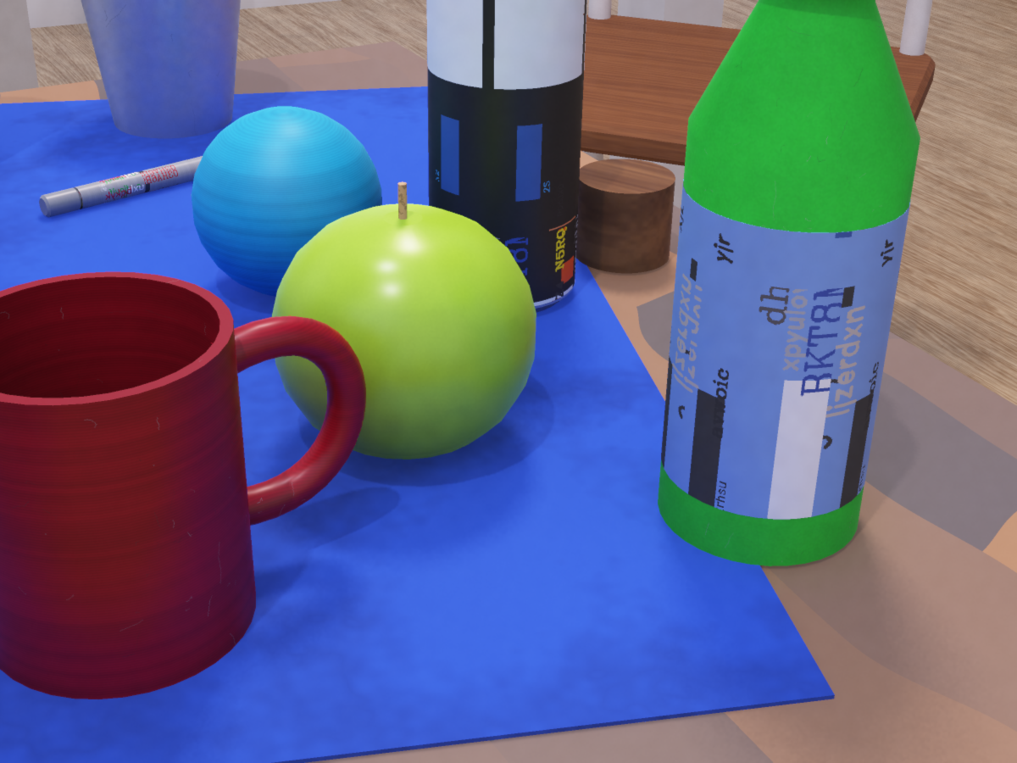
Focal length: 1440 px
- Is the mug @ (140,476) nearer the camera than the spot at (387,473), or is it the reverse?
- the mug @ (140,476)
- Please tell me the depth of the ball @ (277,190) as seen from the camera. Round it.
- ~48 cm
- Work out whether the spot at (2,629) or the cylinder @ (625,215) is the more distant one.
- the cylinder @ (625,215)
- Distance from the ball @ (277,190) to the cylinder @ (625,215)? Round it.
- ~13 cm
